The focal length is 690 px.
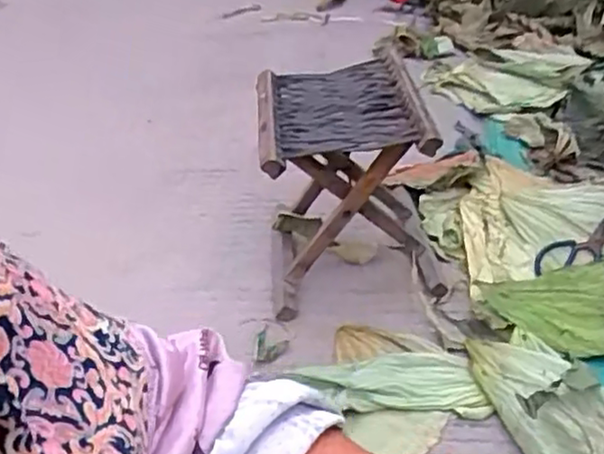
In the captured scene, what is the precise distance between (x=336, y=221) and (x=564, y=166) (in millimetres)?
582

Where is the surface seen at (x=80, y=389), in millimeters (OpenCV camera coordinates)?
(-77, 57, 240)

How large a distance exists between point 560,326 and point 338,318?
0.35 metres

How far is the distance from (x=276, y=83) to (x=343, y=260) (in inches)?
12.70

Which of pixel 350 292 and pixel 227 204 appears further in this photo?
pixel 227 204

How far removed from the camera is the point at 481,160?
4.520ft

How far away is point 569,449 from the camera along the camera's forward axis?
77.7cm

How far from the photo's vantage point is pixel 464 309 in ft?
3.52

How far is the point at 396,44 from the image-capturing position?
6.698 ft

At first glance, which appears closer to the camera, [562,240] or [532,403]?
[532,403]

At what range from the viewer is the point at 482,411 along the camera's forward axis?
894 millimetres

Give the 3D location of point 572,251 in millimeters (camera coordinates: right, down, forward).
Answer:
(437, 41, 1096)

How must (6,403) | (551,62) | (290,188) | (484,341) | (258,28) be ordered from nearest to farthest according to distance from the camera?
(6,403)
(484,341)
(290,188)
(551,62)
(258,28)

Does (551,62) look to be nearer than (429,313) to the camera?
No

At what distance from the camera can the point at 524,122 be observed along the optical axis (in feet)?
5.07

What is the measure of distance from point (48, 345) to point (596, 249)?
40.80 inches

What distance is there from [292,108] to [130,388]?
847 mm

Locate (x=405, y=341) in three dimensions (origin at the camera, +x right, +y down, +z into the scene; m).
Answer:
(0.155, 0.171, 1.014)

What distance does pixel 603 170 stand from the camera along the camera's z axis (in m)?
1.35

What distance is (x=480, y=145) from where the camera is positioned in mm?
1523

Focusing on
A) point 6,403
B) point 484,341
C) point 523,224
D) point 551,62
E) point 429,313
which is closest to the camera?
point 6,403

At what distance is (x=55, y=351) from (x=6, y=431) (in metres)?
0.06

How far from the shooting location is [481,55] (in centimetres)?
195.6
